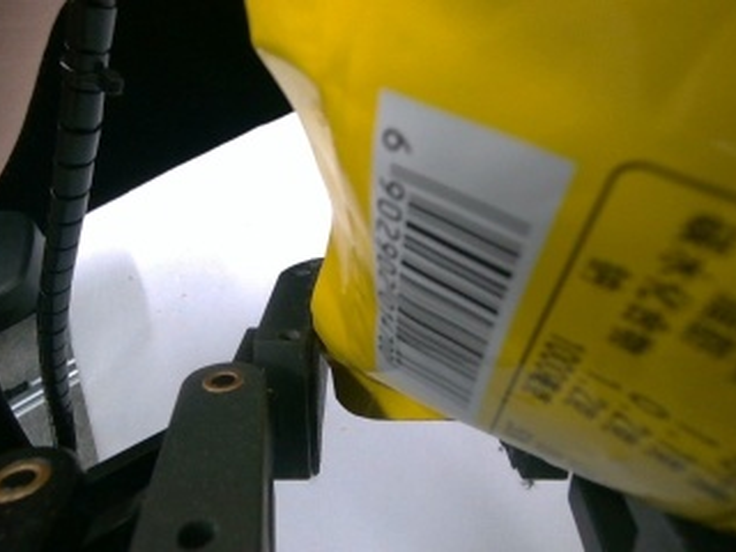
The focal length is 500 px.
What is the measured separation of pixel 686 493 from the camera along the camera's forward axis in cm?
5.7

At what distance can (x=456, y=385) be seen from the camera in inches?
2.73

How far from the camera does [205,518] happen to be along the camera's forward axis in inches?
2.10

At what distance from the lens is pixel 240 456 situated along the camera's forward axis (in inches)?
2.41

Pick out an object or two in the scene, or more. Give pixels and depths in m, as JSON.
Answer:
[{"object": "barcode label", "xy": [461, 263], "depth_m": 0.054}]

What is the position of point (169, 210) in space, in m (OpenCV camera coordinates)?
(-0.142, -0.047, 0.352)

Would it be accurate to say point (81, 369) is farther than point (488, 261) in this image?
Yes

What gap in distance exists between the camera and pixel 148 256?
12.69 inches

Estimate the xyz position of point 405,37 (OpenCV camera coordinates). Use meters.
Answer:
(0.003, -0.021, 0.044)

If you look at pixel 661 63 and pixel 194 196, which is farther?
pixel 194 196

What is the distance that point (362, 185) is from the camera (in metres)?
0.055

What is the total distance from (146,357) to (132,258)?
3.48 inches

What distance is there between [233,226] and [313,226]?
57 millimetres

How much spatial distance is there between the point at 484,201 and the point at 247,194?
315mm

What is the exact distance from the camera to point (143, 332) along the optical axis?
0.279 m

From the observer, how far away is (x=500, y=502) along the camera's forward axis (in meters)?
0.181

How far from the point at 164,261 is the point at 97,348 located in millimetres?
67

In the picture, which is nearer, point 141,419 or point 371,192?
point 371,192
